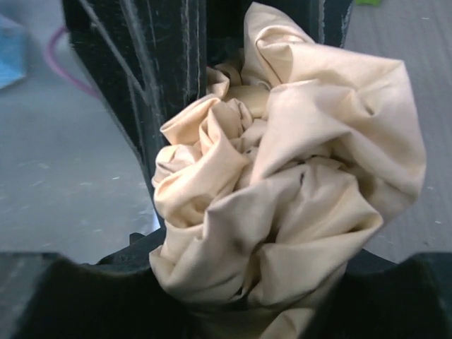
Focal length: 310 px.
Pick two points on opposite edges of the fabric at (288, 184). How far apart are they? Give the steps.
True size ≈ 4.9 cm
Edges: (185, 109), (366, 242)
Size in the image = sqrt((366 - 185)^2 + (242 - 109)^2) = 225 px
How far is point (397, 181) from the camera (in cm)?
6.5
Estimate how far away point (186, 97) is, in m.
0.07
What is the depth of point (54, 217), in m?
0.36
